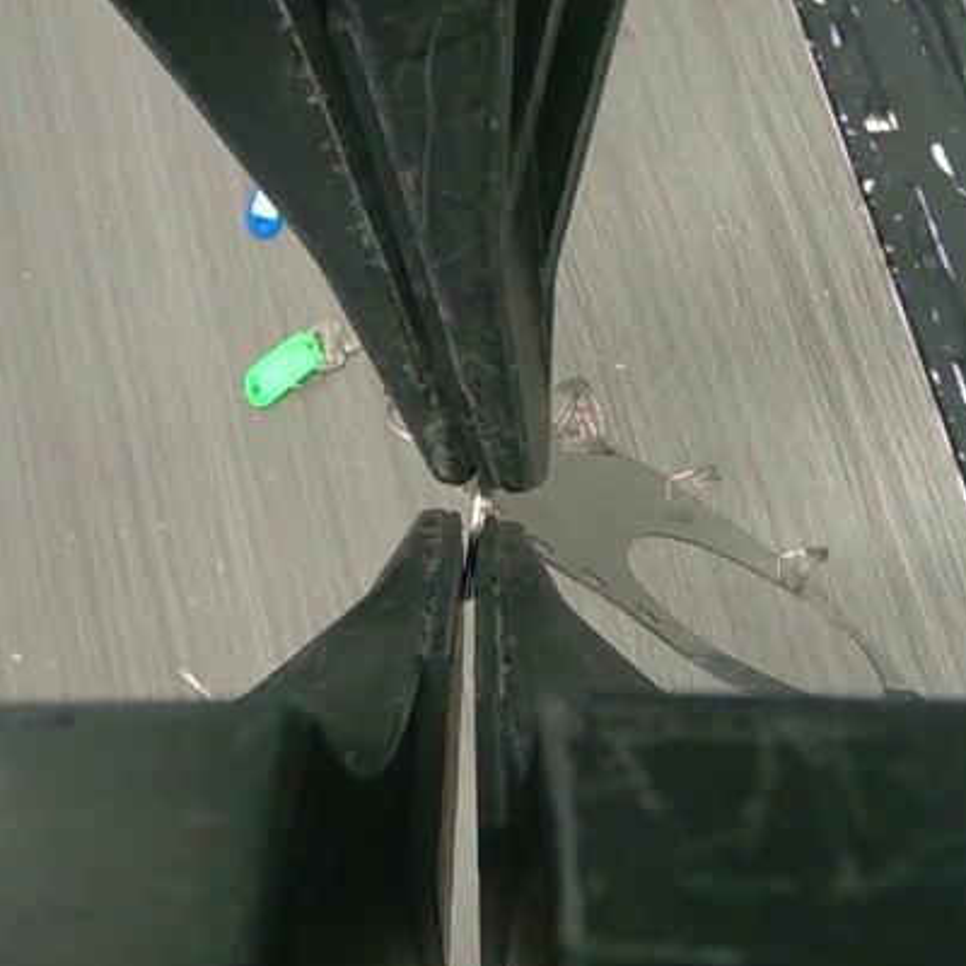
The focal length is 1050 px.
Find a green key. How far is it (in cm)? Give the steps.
Location: (291, 361)
Endpoints: (247, 396), (317, 343)
Apparent size = √((317 − 247)² + (396 − 343)²) = 88 px
Physical size ≈ 4.6 cm
Distance = focal length × physical size ÷ apparent size = 1050 × 4.6 ÷ 88 = 54.9 cm
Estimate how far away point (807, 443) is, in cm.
42.5
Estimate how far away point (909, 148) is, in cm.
41.8
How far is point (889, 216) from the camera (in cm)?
41.8
